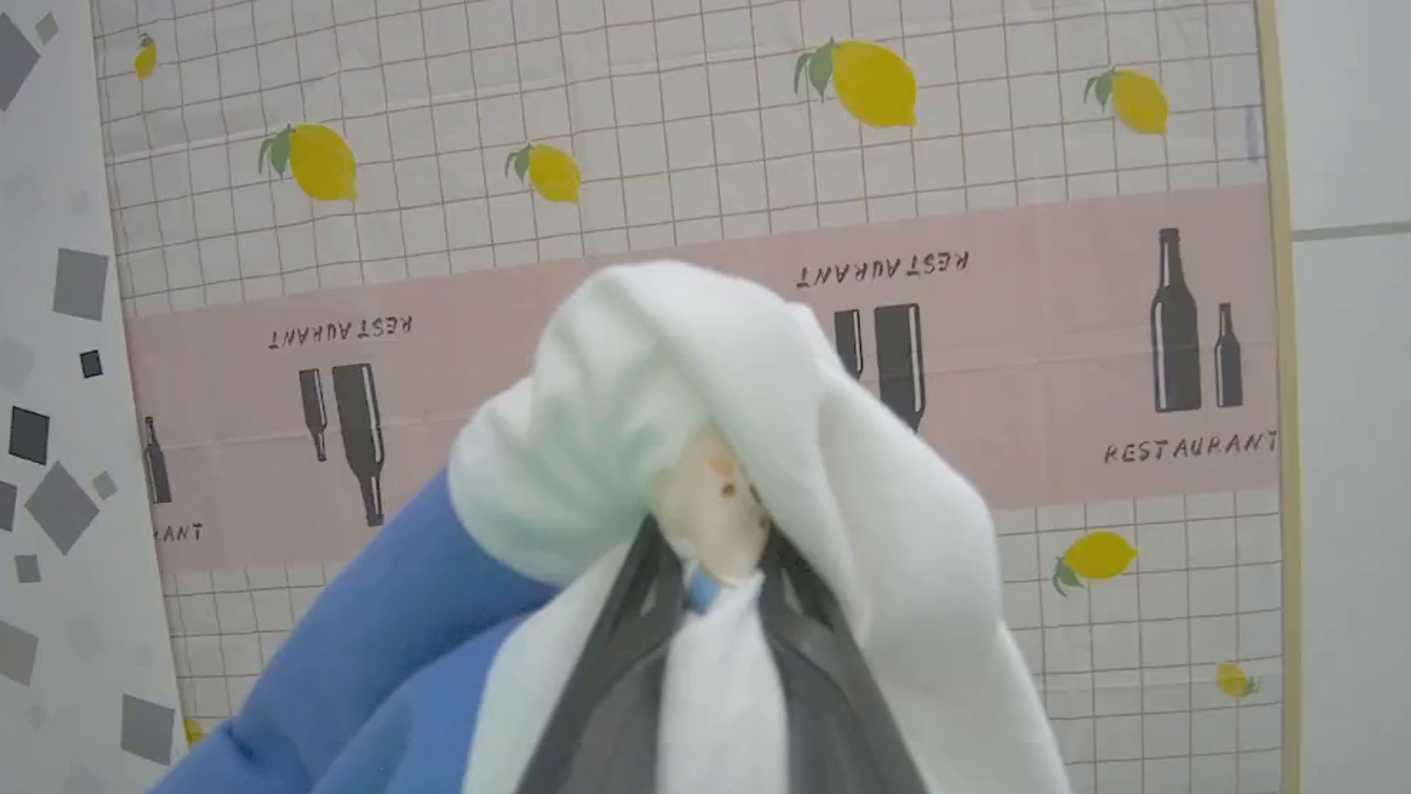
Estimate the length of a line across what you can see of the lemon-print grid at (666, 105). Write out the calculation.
True size ≈ 125.9 cm
Endpoints: (107, 152), (1254, 56)
Apparent size = √((1254 - 107)² + (152 - 56)²) = 1151 px
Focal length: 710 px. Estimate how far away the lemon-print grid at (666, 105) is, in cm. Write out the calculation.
Depth = focal length × true size / apparent size = 710 × 125.9 / 1151 = 77.7 cm
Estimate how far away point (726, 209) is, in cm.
74.5
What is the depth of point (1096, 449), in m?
0.732
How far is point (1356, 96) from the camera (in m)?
0.800
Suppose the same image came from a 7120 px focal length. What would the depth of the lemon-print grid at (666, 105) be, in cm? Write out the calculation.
Depth = focal length × true size / apparent size = 7120 × 125.9 / 1151 = 778.8 cm
